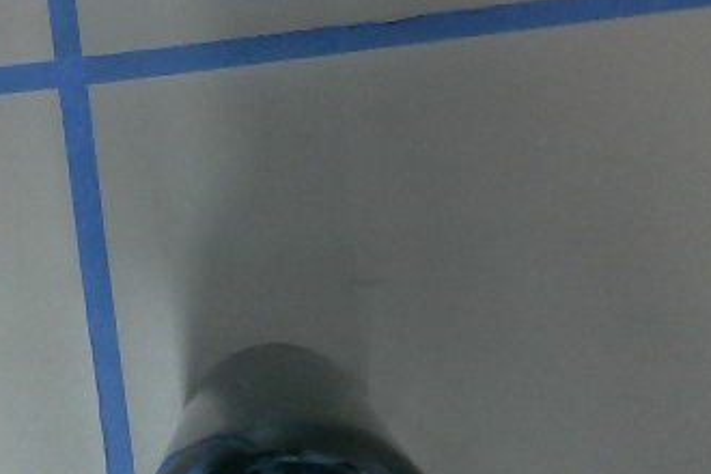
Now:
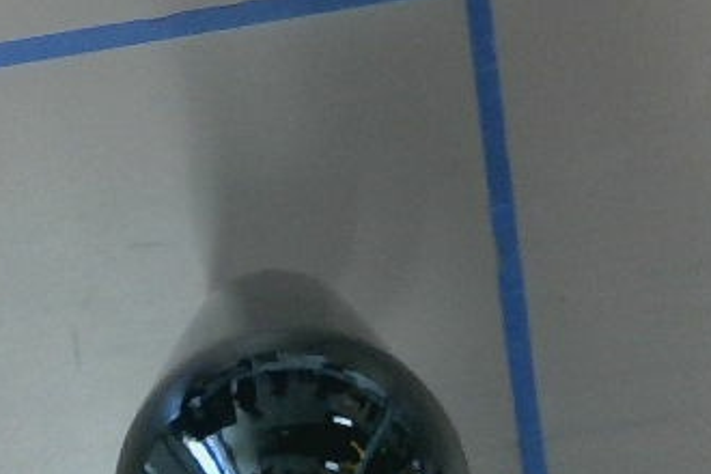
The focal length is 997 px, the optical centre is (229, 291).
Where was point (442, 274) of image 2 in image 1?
[708, 327]
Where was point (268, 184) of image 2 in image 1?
[510, 216]
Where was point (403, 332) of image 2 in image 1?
[660, 393]
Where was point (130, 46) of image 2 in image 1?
[357, 53]
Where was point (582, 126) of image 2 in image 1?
out of view
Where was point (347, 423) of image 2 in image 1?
moved
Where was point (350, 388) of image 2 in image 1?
moved
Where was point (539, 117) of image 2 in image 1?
out of view
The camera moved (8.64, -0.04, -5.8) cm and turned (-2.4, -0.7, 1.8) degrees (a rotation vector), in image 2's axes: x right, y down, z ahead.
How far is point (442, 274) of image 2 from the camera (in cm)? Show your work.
Match in image 1: (708, 327)
Lens distortion: small
Corrected for the turn = (708, 327) rotated by (2.4, 0.7, -1.8) degrees = (723, 270)
Shift in x = 723 - 442 = 281 px
Pixels from centre = 723 - 229 = 494 px
Depth = (focal length * move right - pixels from centre * move ahead) / shift = (997 * 8.64 - 494 * (-5.8)) / 281 = (8614.08 - (-2865.2)) / 281 = 11479.28 / 281 = 40.9 cm
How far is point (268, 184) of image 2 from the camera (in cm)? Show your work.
Match in image 1: (510, 216)
Lens distortion: small
Corrected for the turn = (510, 216) rotated by (2.4, 0.7, -1.8) degrees = (521, 164)
Shift in x = 521 - 268 = 253 px
Pixels from centre = 521 - 229 = 292 px
Depth = (focal length * move right - pixels from centre * move ahead) / shift = (997 * 8.64 - 292 * (-5.8)) / 253 = (8614.08 - (-1693.6)) / 253 = 10307.68 / 253 = 40.7 cm
